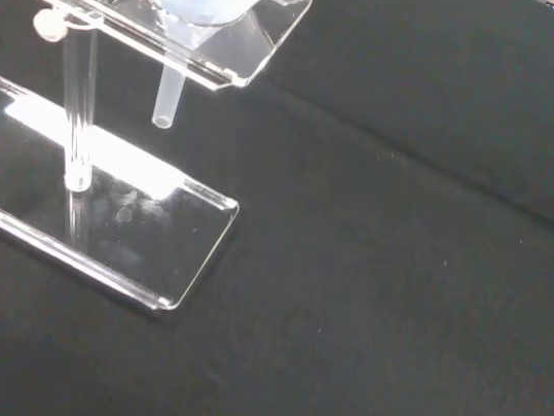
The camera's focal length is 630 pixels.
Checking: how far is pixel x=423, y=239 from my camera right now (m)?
0.476 m
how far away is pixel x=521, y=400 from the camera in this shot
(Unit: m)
0.418 m
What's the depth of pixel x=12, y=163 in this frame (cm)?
41.5 cm
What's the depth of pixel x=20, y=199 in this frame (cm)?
40.1 cm
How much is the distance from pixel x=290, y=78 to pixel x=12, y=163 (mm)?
240 mm
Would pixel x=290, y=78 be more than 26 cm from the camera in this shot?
Yes
